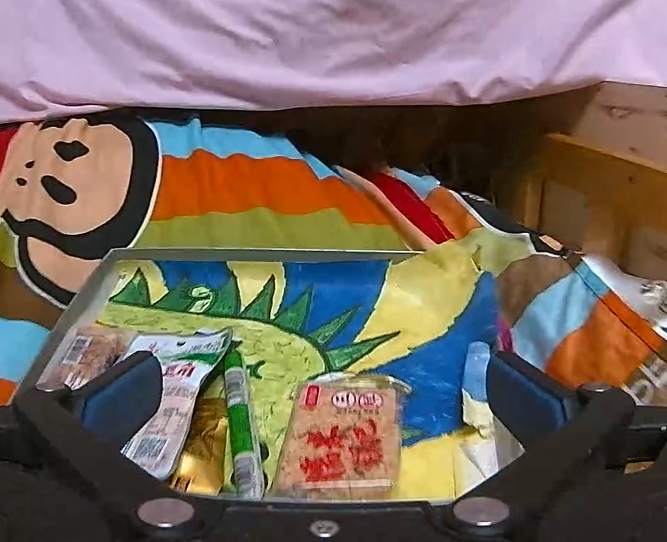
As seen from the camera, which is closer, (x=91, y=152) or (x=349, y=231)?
(x=349, y=231)

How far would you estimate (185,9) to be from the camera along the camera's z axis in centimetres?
60.7

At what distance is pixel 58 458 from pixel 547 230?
66.2 cm

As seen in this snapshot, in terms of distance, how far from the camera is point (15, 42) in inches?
25.56

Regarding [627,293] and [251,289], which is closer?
[627,293]

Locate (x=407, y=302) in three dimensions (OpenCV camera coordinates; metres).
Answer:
(0.065, 0.028, 0.466)

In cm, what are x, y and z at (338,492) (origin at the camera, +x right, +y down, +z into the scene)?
(0.3, 12.9, 29.4)

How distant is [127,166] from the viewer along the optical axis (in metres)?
0.577

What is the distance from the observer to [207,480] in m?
0.304

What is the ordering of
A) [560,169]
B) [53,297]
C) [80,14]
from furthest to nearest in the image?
[80,14], [560,169], [53,297]

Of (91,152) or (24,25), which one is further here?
(24,25)

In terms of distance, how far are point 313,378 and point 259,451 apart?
76 millimetres

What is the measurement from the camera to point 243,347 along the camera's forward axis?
17.18 inches

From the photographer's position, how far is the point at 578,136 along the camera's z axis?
0.566 m

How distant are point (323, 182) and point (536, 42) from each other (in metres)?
0.291

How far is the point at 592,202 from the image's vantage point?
51.9 centimetres

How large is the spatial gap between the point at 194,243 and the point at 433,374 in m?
0.267

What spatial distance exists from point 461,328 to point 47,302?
36.8 cm

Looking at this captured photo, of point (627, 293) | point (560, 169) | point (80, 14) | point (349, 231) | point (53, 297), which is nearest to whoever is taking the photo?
point (627, 293)

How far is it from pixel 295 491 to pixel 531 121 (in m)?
0.548

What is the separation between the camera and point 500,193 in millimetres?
730

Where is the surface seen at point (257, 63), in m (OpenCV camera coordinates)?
(-0.090, -0.246, 0.601)

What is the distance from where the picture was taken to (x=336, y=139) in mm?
724
